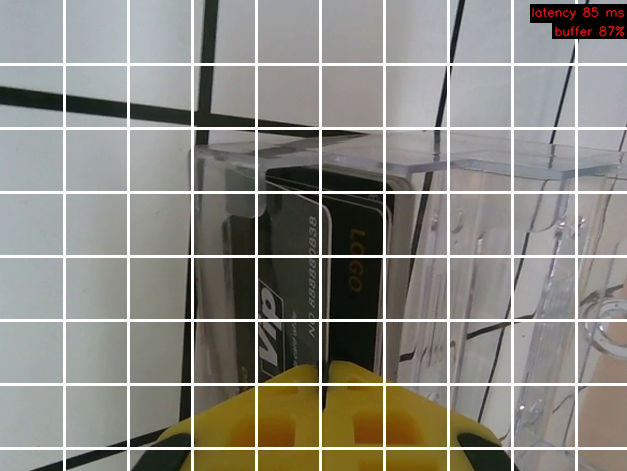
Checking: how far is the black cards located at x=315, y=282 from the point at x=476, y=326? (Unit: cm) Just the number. 17.4
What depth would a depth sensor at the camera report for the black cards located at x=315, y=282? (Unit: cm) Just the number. 9.5
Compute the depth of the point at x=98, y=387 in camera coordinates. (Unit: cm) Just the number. 11.9
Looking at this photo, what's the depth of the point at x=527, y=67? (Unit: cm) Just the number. 19.8
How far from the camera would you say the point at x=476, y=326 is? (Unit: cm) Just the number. 23.7
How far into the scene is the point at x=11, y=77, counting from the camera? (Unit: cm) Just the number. 8.9
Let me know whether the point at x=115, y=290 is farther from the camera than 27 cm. no
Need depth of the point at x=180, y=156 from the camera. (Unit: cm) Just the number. 11.5
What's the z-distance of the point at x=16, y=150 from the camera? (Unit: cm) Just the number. 9.3
